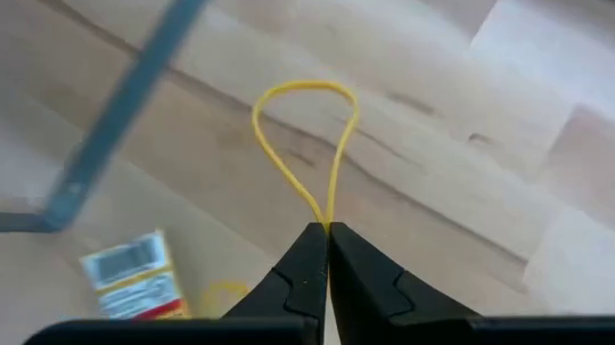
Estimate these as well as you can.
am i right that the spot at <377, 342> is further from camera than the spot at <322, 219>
No.
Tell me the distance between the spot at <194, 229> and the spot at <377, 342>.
Approximately 13.0 cm.
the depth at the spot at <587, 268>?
Approximately 16.4 cm.
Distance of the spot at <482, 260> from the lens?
Approximately 16.7 cm.
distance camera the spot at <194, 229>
Approximately 17.5 cm.
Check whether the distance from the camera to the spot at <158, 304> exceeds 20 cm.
No.
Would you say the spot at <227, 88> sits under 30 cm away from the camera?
Yes.
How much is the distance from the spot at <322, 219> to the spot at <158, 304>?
Approximately 7.9 cm.
